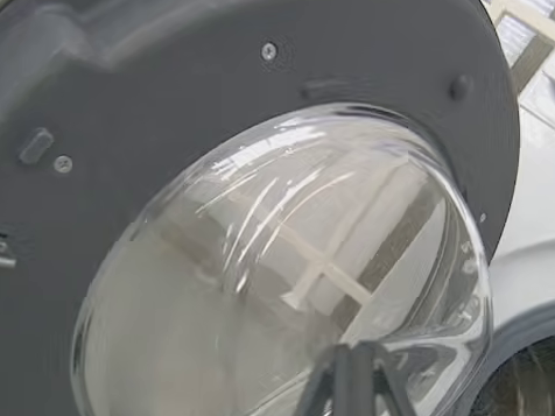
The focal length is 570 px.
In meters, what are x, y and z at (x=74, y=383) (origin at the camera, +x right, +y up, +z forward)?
(-0.099, -0.087, 0.290)

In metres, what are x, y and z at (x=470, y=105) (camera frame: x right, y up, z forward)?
(0.119, 0.064, 0.346)

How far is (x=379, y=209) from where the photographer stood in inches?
11.82

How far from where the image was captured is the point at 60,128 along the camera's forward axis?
0.736ft

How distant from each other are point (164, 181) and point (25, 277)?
0.068m

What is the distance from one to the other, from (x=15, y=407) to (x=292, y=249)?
0.482 feet

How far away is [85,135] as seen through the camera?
231 mm

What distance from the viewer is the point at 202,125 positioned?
0.256 metres

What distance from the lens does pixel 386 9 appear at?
27.7 centimetres

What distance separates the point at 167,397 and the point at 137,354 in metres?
0.028

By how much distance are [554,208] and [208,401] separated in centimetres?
37.7

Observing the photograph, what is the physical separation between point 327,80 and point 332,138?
0.027 m

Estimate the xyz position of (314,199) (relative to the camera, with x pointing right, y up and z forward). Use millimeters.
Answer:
(18, 4, 281)

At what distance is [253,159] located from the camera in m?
0.273

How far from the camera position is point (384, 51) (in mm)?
290

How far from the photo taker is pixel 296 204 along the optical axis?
10.93 inches

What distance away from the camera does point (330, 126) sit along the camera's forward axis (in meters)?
0.287

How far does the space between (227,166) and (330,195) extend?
0.052 m
